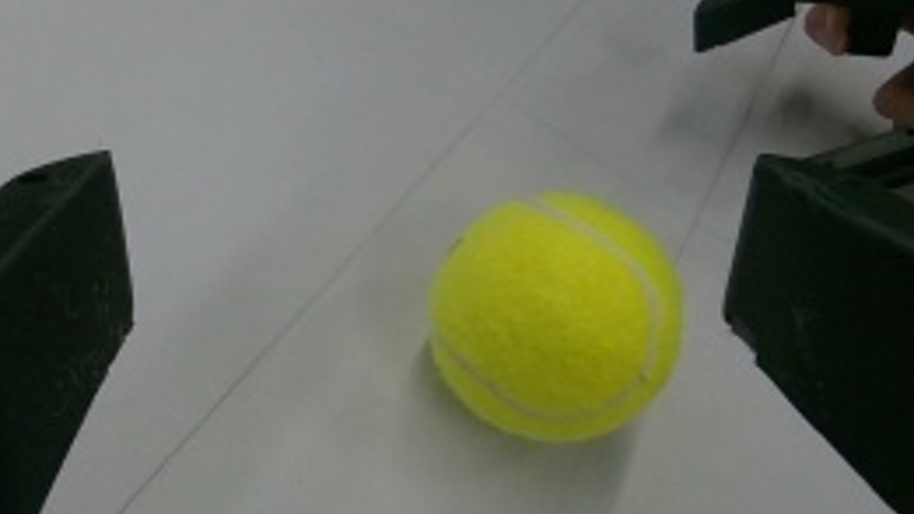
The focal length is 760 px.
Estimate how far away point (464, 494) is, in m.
0.207
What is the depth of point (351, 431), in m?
0.210
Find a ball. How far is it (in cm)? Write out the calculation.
Pixel: (551, 316)
Opposite edges: (428, 318), (681, 318)
Span in the image = 681 - 428 = 253 px
True span ≈ 6.3 cm
Distance from the camera = focal length * true span / span in the image = 760 * 6.3 / 253 = 18.9 cm
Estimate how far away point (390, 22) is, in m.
0.323
